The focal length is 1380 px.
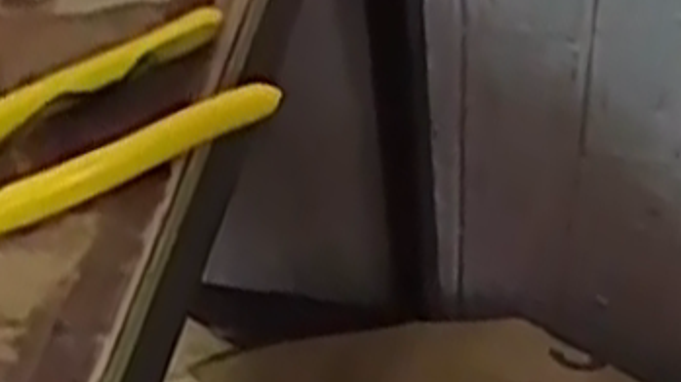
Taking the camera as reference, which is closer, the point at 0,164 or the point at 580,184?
the point at 0,164

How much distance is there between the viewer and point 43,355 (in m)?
0.39

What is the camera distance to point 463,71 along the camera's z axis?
2.708 ft

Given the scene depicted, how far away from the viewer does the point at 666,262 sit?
0.91 m

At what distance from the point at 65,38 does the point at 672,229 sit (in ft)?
1.69

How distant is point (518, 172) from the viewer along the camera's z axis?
2.893ft

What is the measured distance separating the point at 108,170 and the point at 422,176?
0.51m

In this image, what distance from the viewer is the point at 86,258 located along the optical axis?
0.41m

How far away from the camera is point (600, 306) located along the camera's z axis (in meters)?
0.96

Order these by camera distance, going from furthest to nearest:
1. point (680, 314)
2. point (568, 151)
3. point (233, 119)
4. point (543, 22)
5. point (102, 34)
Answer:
point (680, 314), point (568, 151), point (543, 22), point (102, 34), point (233, 119)

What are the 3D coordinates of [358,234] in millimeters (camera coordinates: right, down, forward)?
(12, 30, 957)

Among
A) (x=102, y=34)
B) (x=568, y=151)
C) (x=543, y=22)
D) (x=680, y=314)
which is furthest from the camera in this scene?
(x=680, y=314)

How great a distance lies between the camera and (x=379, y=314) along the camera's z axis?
3.313 feet

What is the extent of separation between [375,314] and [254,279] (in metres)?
0.09

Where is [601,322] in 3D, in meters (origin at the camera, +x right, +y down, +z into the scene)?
(0.185, 0.093, 0.976)

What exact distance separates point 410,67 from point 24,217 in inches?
17.46

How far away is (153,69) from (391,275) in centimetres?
55.1

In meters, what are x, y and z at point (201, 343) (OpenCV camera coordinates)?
(-0.104, 0.115, 1.030)

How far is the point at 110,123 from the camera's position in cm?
45.4

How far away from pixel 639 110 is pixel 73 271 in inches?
18.33

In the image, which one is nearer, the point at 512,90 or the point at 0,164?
the point at 0,164

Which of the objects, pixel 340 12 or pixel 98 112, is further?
pixel 340 12

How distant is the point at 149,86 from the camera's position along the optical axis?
0.45 m
